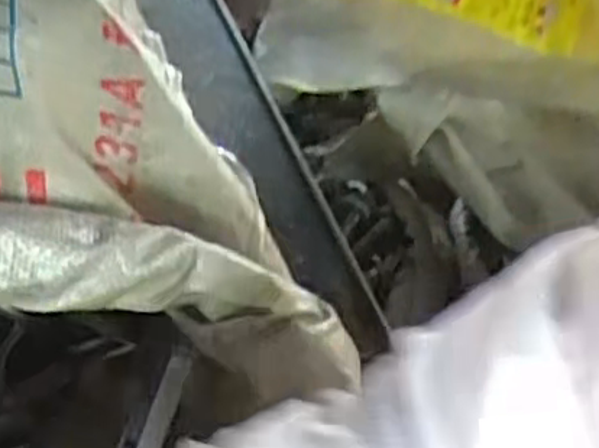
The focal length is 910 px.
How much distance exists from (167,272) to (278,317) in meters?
0.055

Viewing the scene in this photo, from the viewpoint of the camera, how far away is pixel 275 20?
0.923 meters

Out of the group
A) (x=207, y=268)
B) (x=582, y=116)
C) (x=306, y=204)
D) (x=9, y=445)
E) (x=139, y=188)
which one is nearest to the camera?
(x=207, y=268)

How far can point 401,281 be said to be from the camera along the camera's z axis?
88.9cm

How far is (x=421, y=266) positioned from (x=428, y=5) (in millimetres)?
255

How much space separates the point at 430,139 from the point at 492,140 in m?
0.073

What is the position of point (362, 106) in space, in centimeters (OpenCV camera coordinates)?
(8.2, -14.9, 117.3)

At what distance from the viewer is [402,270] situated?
902mm

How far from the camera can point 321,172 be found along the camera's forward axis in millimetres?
1042

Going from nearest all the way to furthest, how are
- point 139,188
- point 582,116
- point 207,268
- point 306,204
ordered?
1. point 207,268
2. point 139,188
3. point 306,204
4. point 582,116

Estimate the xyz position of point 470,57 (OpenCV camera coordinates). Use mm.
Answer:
(165, -159, 878)

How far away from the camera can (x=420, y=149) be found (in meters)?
0.910

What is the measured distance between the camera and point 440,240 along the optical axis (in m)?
0.988

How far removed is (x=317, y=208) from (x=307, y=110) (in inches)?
20.52

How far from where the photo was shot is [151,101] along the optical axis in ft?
1.505

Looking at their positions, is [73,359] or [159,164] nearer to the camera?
[159,164]

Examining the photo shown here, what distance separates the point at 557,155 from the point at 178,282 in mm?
554

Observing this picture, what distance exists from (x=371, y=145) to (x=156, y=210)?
0.630 meters

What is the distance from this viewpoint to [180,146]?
1.499 feet

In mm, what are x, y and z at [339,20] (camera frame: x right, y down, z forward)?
(40, -199, 915)

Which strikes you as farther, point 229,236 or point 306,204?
point 306,204

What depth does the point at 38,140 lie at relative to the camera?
418mm
